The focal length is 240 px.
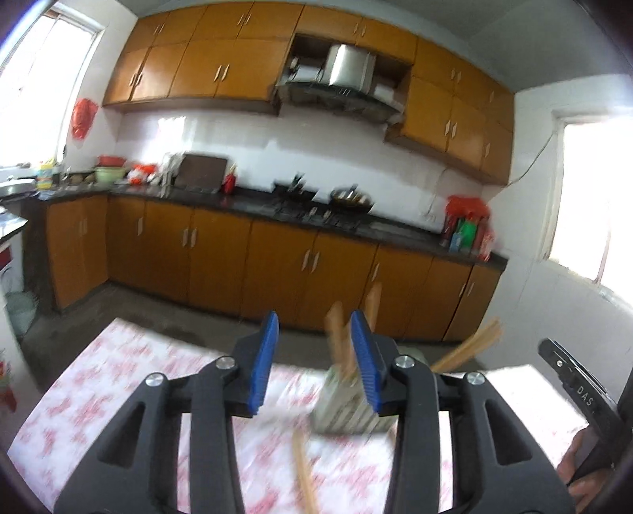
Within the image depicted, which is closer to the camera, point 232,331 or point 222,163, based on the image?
point 232,331

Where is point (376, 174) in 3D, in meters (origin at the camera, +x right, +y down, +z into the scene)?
(0.478, -0.656, 1.794)

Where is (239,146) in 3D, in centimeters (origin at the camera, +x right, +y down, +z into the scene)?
(-58.8, -86.4, 167.3)

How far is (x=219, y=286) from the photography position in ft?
4.58

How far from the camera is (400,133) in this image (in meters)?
1.41

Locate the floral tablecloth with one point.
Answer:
(118,395)

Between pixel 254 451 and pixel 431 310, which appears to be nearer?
pixel 254 451

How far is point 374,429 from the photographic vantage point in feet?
0.94

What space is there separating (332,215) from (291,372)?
124.5 cm

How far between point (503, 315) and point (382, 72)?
212.4 cm

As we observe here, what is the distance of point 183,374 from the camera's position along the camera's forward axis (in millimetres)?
327

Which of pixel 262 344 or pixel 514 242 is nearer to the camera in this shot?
pixel 262 344

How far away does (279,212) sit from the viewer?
1.40m

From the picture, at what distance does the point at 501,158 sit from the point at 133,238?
111.29 inches

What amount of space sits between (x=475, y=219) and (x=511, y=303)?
747mm

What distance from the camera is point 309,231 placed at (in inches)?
52.63

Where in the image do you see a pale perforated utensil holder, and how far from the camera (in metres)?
[344, 407], 0.258 metres

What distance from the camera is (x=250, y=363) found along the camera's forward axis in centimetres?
7.1

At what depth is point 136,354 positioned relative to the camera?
12.54 inches
